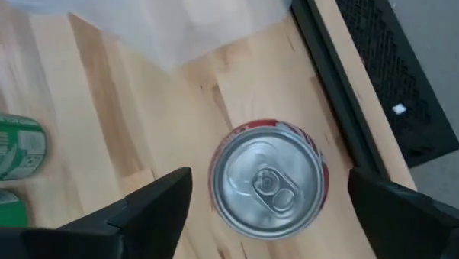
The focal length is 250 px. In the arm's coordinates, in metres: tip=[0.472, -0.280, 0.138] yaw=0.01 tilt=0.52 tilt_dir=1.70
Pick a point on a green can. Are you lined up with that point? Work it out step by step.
Green can: pixel (23, 134)
Spot straight below the gripper: (270, 177)
Offset right in the picture ≈ -0.232 m
Offset up in the picture ≈ 0.038 m
Picture right, in the arm's axes = (cos(yaw), sin(yaw)) = (cos(0.01), sin(0.01)) = (1.000, 0.010)
Picture up, in the arm's axes = (-sin(yaw), cos(yaw)) = (-0.010, 1.000)
Move = offset right × picture right + offset up × picture up = -0.232 × (1.000, 0.010) + 0.038 × (-0.010, 1.000) = (-0.232, 0.036) m
New position = tip + move = (0.472, -0.280) + (-0.232, 0.036) = (0.240, -0.244) m
Distance to move = √((-0.232)² + 0.036²) = 0.235 m
Lined up (within 0.02 m)? 0.235 ≥ 0.02, so no
